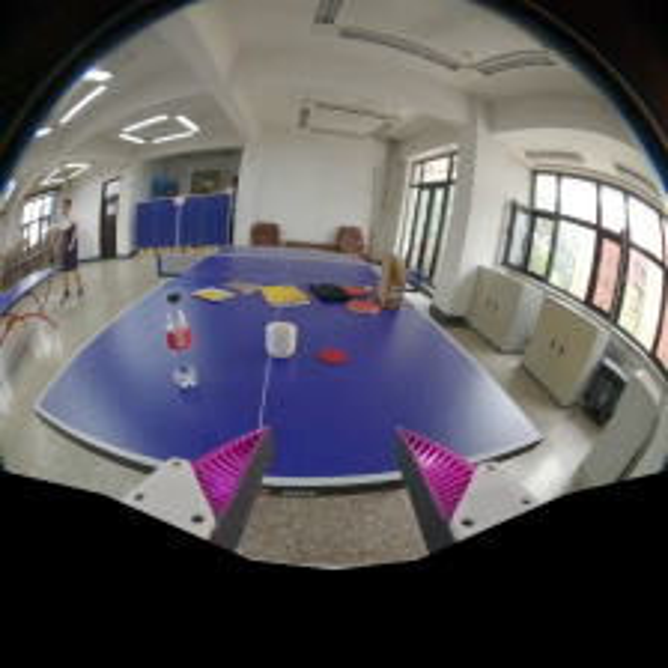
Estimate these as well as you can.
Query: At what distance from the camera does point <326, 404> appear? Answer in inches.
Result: 24.5 in.
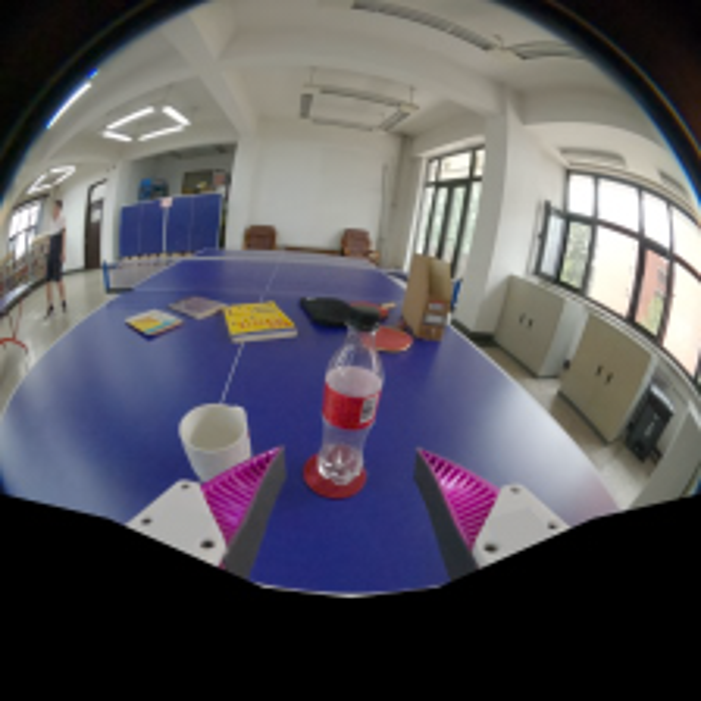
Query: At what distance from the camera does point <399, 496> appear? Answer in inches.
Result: 13.6 in.
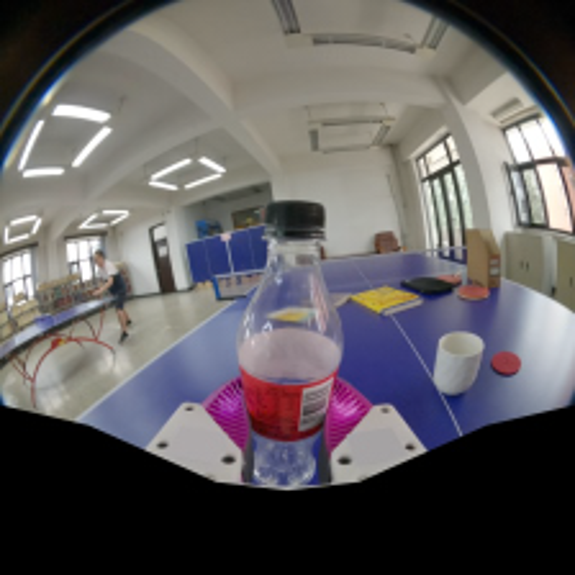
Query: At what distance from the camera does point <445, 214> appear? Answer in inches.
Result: 162.1 in.
